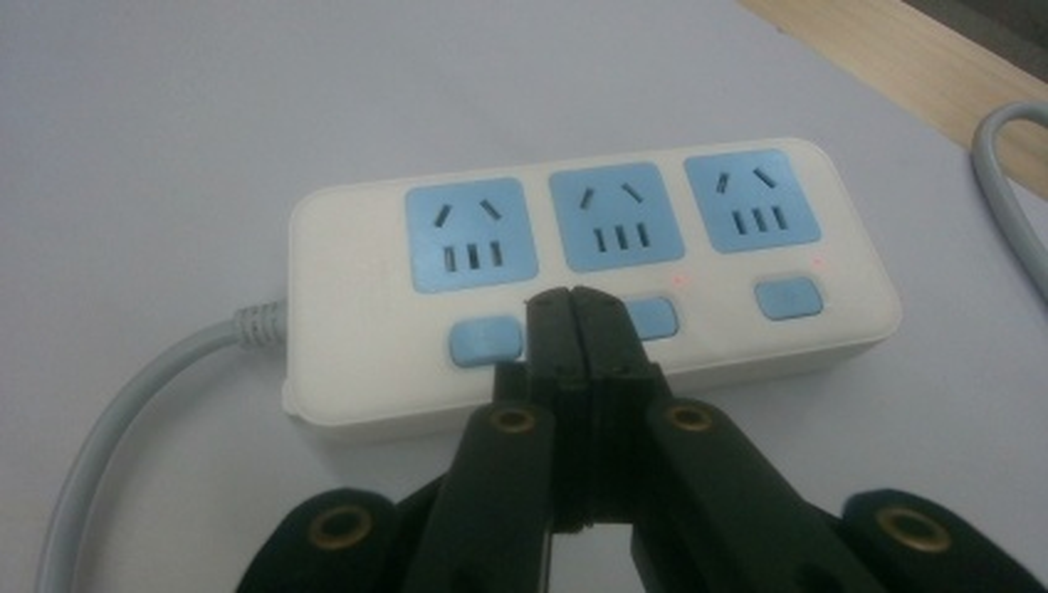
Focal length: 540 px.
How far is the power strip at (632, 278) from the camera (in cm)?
15.1
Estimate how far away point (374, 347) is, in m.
0.136
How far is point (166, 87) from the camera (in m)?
0.207
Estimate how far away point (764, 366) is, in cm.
14.9
